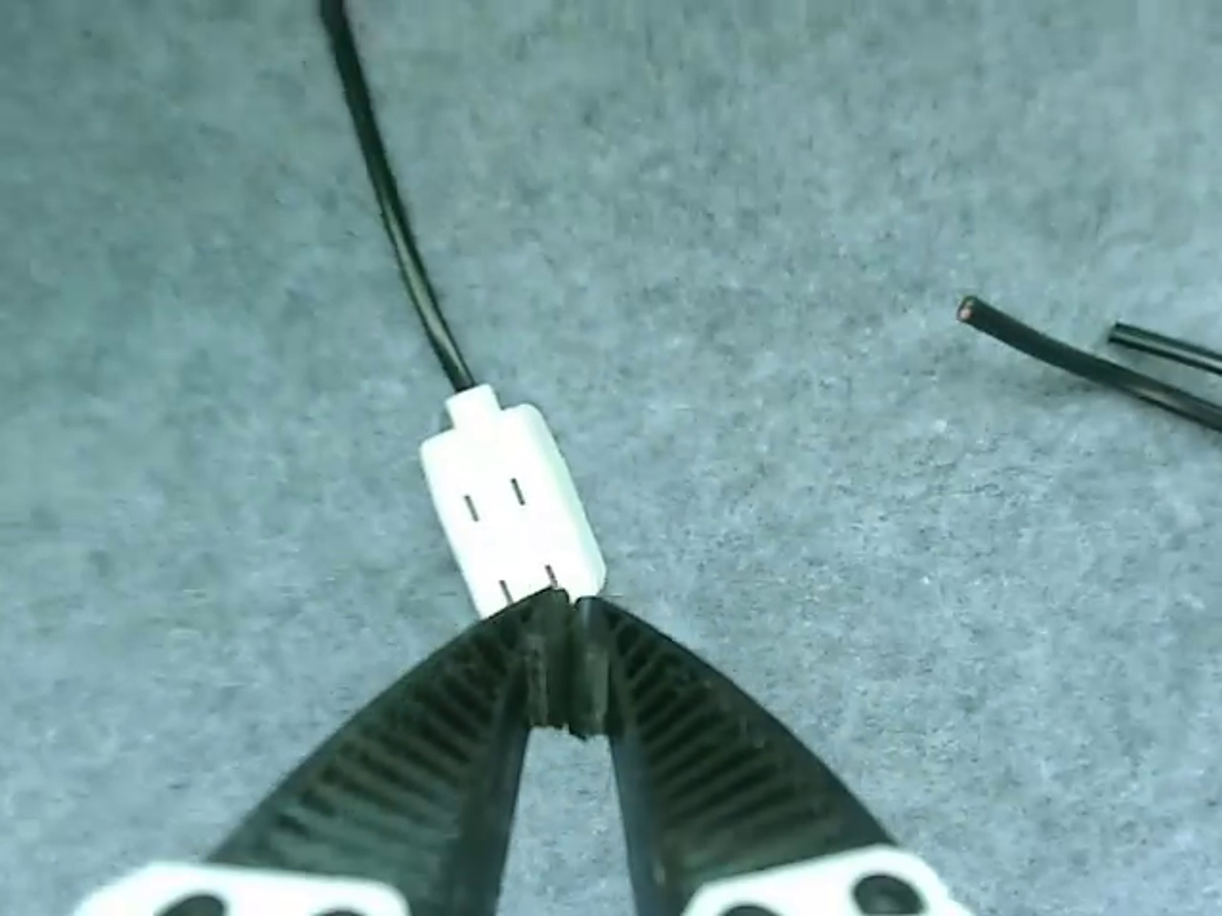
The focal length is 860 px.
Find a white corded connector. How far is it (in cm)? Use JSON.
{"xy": [506, 500], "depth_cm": 19.3}
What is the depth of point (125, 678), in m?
0.233
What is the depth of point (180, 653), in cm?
23.0
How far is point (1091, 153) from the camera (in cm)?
18.1
